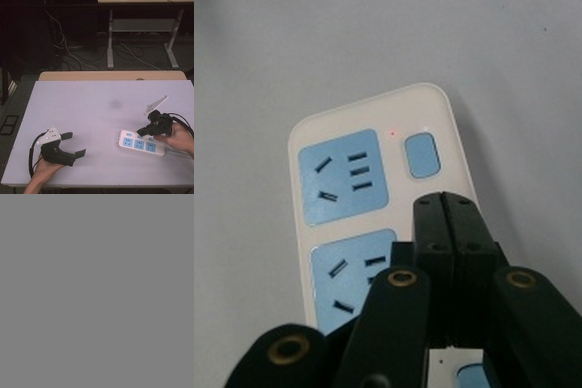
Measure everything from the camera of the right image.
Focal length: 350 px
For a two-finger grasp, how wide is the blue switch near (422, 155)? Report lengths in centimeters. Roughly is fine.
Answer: 1 cm.
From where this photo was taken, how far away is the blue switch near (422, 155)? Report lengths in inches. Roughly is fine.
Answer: 5 in.
